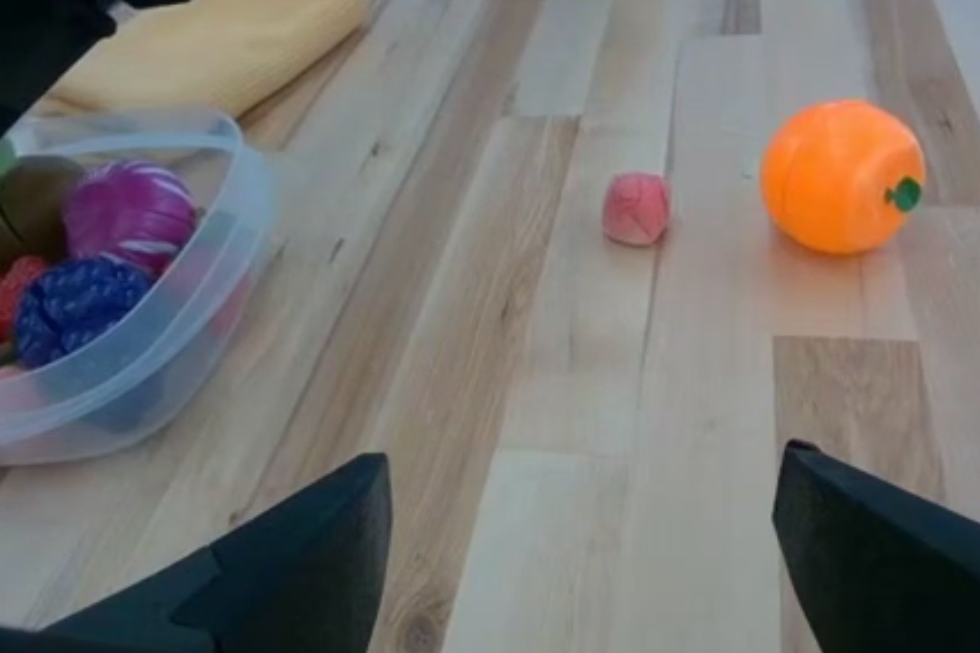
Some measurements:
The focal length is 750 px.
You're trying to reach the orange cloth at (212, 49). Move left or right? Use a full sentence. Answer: To bring the tool in line with the orange cloth at (212, 49), nudge it left.
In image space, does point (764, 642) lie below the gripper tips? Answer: Yes.
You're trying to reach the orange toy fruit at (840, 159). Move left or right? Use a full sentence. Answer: To bring the tool in line with the orange toy fruit at (840, 159), nudge it right.
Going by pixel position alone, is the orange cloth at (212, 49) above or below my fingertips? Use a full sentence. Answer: In the image, the orange cloth at (212, 49) is above the fingertips.
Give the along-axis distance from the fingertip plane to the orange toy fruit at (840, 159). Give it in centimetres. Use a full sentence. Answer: The approach-axis offset between the TCP and the orange toy fruit at (840, 159) is 17.1 cm.
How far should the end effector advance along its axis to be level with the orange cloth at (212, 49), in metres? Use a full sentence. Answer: The axial distance from the jaws to the orange cloth at (212, 49) is 0.380 m.
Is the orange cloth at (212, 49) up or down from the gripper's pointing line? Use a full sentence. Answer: For pointing at the orange cloth at (212, 49), the required vertical shift in the gripper's own frame is up.
